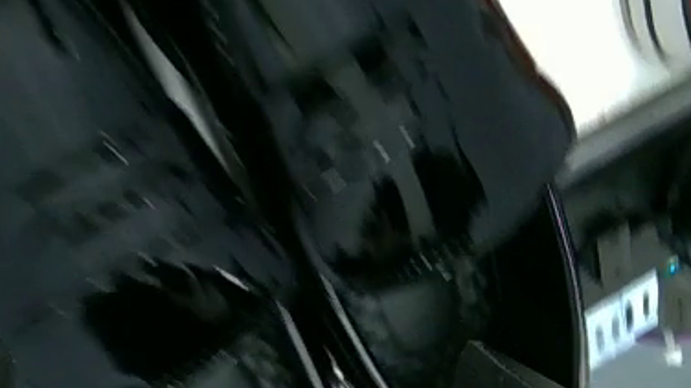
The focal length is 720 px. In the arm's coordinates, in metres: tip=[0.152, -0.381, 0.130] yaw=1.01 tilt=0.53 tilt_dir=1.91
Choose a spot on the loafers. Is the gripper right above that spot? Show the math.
Loafers: at (212, 245)
Going straight down, the gripper lands at: (195, 294)
Offset right in the picture ≈ 0.006 m
Offset up in the picture ≈ 0.010 m
Picture right, in the arm's axes = (cos(yaw), sin(yaw)) = (cos(1.01), sin(1.01)) = (0.532, 0.847)
Picture up, in the arm's axes = (-sin(yaw), cos(yaw)) = (-0.847, 0.532)
Move = offset right × picture right + offset up × picture up = 0.006 × (0.532, 0.847) + 0.010 × (-0.847, 0.532) = (-0.005, 0.010) m
New position = tip + move = (0.152, -0.381) + (-0.005, 0.010) = (0.147, -0.371) m
Length of the move = √((-0.005)² + 0.010²) = 0.011 m
Lined up (within 0.02 m)? 0.011 < 0.02, so yes
